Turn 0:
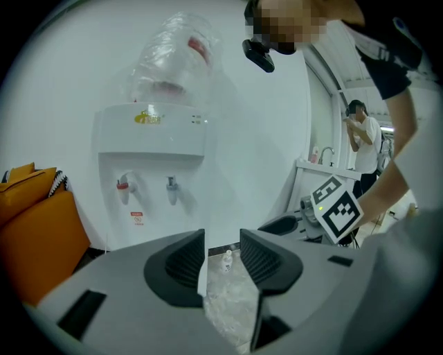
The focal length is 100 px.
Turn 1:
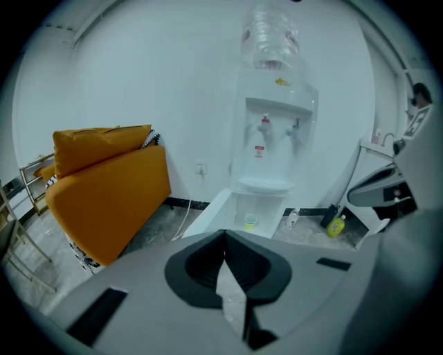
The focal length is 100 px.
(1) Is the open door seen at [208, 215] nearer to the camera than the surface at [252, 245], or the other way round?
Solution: Looks like the surface at [252, 245].
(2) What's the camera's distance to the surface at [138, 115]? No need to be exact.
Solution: 23 in.
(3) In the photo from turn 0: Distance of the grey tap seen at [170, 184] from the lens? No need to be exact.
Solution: 8 in, roughly.
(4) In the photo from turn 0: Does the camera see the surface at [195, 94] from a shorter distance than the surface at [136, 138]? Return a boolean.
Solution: False
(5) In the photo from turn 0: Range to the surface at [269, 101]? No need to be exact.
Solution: That's 23 in.
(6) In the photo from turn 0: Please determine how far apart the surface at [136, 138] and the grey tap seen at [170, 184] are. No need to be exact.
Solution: That's roughly 5 in.
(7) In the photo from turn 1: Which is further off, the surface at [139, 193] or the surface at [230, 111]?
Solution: Probably the surface at [230, 111].
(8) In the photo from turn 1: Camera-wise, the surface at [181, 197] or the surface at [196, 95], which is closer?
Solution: The nearer one is the surface at [196, 95].
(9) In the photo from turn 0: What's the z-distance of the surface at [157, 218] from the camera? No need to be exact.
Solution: Roughly 10 in.
